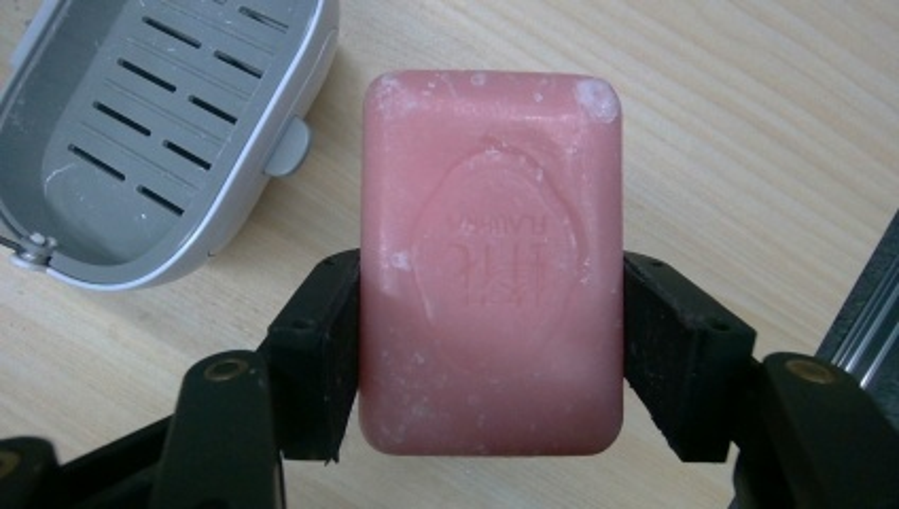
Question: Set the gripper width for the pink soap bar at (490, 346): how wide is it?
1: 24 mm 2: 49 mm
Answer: 2

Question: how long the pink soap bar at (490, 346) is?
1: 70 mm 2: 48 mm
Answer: 1

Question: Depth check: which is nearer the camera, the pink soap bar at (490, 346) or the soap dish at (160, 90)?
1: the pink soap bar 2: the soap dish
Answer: 1

